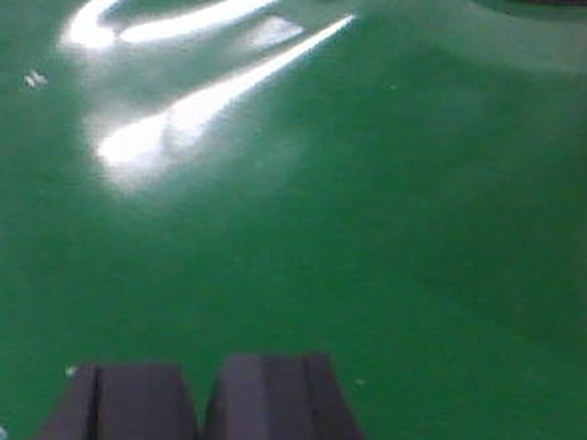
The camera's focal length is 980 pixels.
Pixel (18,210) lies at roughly 433 millimeters from the camera.
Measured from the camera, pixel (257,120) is 482 millimeters away.
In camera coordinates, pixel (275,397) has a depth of 107 millimeters.
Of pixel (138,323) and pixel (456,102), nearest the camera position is pixel (138,323).
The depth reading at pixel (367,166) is 436 millimeters.
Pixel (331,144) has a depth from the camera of 454 millimeters.
